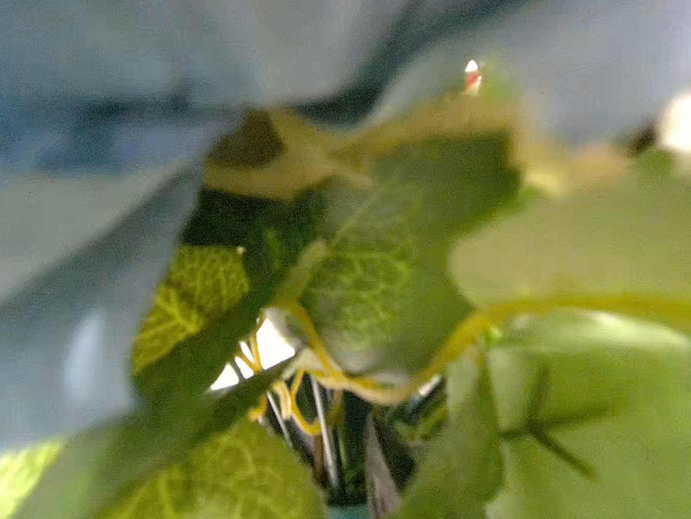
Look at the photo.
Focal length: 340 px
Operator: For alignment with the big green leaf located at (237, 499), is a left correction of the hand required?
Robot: Yes.
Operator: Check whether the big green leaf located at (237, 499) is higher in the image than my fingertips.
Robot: No.
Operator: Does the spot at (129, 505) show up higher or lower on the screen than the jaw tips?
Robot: Lower.
